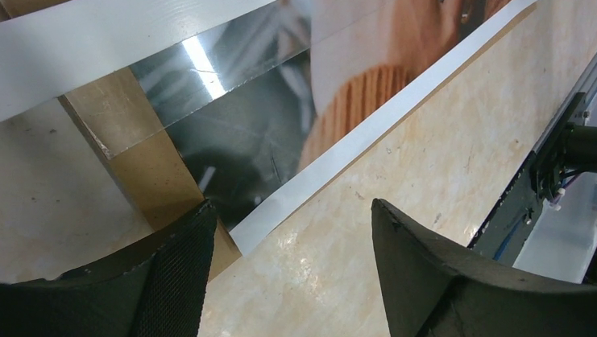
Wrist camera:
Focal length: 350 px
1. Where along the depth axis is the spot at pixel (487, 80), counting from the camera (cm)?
around 32.1 centimeters
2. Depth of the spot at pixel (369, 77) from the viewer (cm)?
around 20.6 centimeters
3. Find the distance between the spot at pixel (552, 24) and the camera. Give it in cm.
around 40.7 centimeters
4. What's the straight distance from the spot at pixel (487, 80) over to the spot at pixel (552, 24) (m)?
around 0.174 meters
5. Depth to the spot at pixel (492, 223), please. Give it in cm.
around 39.5 centimeters
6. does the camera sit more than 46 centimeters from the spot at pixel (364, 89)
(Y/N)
N
